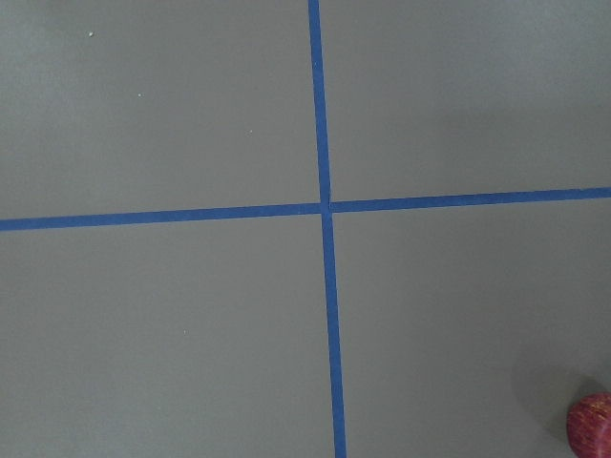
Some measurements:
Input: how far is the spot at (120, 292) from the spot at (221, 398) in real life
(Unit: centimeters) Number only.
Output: 13.3
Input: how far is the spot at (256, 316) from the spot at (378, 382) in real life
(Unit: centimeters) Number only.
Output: 12.7
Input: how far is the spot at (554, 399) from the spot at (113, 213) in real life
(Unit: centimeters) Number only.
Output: 44.1
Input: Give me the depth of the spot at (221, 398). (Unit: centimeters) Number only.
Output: 42.2
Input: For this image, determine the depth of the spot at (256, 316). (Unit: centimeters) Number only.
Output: 42.5
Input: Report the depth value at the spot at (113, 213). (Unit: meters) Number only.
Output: 0.424
